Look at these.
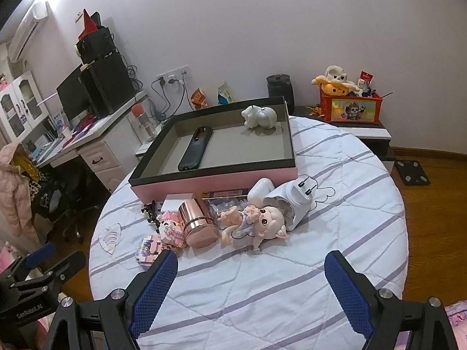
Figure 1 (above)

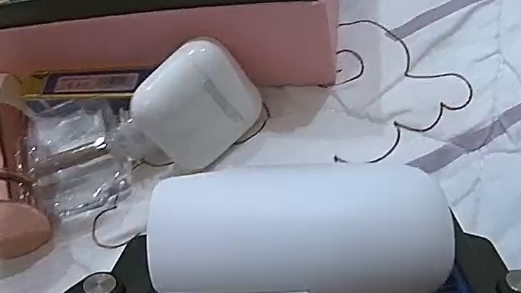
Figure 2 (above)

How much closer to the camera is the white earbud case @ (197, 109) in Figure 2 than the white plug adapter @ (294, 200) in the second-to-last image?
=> 2.8 in
